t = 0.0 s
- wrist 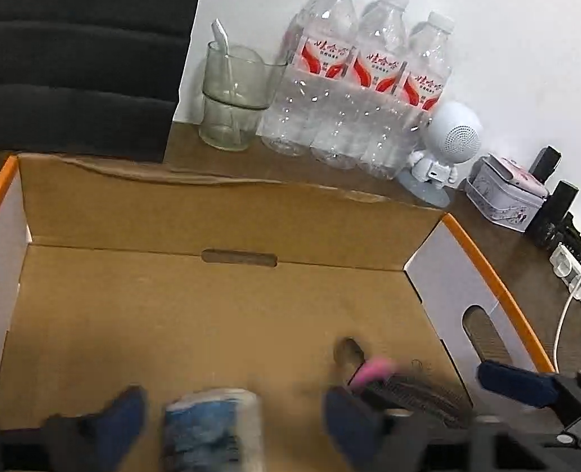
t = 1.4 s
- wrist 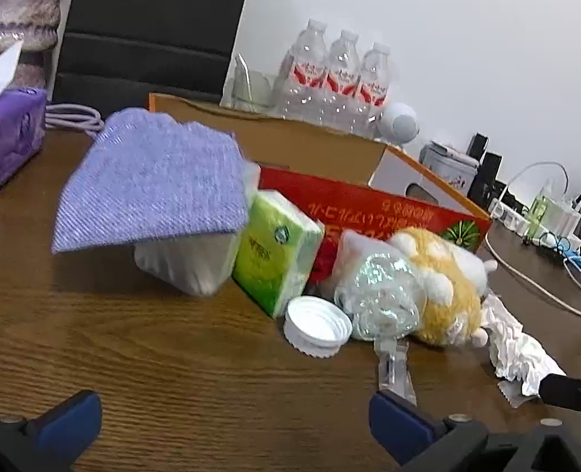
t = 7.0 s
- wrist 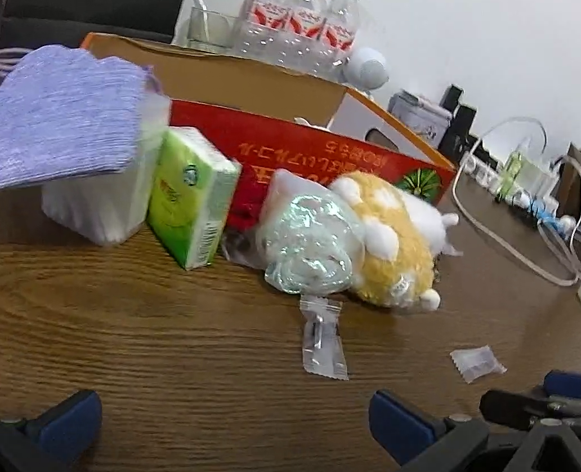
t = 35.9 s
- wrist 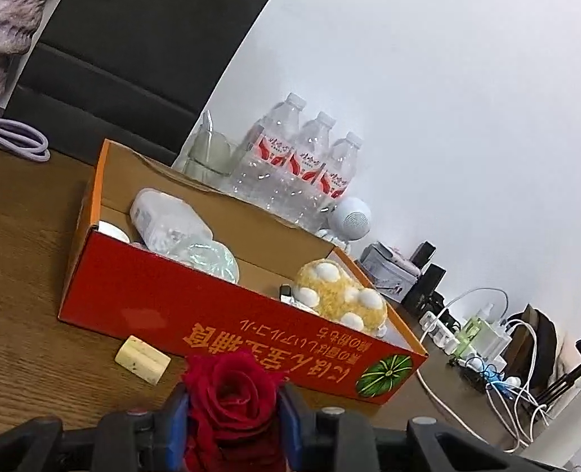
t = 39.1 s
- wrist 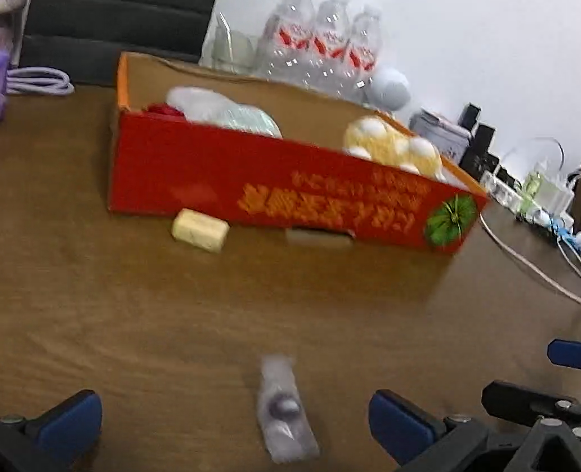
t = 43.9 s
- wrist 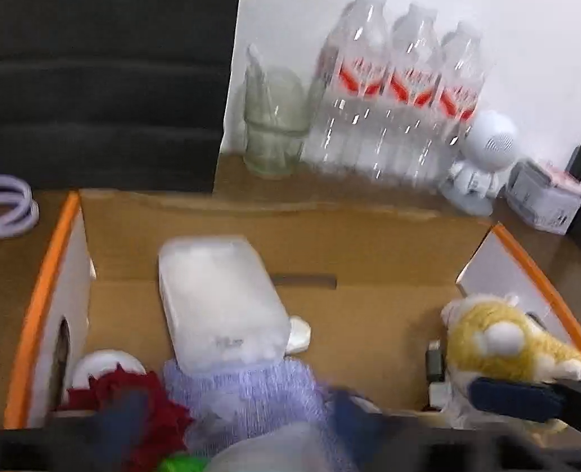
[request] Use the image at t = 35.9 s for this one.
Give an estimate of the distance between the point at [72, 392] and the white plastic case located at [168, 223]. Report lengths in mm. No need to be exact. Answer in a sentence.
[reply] The actual distance between the point at [72, 392] and the white plastic case located at [168, 223] is close to 208 mm.
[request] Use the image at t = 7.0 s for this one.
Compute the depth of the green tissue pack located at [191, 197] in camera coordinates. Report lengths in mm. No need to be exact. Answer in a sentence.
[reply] The distance between the lens and the green tissue pack located at [191, 197] is 204 mm.
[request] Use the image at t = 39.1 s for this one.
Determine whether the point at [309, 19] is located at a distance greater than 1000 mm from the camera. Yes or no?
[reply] no
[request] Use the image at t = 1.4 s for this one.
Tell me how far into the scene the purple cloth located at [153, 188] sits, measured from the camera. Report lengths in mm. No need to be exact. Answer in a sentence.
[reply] The estimated depth of the purple cloth located at [153, 188] from the camera is 198 mm.
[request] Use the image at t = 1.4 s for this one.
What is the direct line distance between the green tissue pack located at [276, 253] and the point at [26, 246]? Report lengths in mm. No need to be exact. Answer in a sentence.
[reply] The estimated distance from the point at [26, 246] to the green tissue pack located at [276, 253] is 166 mm.
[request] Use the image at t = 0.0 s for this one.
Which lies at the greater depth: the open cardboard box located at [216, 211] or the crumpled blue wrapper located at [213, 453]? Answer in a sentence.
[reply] Of the two, the open cardboard box located at [216, 211] and the crumpled blue wrapper located at [213, 453], the farther is the open cardboard box.
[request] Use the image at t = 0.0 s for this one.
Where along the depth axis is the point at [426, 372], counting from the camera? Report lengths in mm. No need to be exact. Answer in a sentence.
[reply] The distance between the lens and the point at [426, 372] is 283 mm.
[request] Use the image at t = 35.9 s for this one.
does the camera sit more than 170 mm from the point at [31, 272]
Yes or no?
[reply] yes
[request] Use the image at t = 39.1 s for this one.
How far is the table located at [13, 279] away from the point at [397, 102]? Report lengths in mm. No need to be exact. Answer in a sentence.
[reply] The actual distance between the table located at [13, 279] and the point at [397, 102] is close to 670 mm.
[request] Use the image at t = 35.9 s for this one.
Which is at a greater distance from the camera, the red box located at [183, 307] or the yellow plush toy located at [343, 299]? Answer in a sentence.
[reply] Seen from the camera, of the red box located at [183, 307] and the yellow plush toy located at [343, 299] the further one is the yellow plush toy.
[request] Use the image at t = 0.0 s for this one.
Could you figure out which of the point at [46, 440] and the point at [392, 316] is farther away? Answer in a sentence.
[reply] Seen from the camera, of the point at [46, 440] and the point at [392, 316] the further one is the point at [392, 316].
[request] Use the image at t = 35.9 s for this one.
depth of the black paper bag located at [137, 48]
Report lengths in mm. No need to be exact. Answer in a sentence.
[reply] From where the picture was taken, the black paper bag located at [137, 48] is about 487 mm away.
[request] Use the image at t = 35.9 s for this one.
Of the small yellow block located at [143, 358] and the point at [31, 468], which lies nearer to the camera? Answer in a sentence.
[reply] Checking the small yellow block located at [143, 358] against the point at [31, 468], the one with less depth is the point at [31, 468].
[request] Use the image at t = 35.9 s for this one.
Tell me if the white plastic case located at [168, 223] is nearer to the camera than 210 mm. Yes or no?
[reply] no
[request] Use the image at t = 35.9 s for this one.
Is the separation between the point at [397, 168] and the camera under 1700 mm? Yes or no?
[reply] yes
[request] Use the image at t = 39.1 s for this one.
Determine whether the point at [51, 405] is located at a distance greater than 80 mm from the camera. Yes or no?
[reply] yes
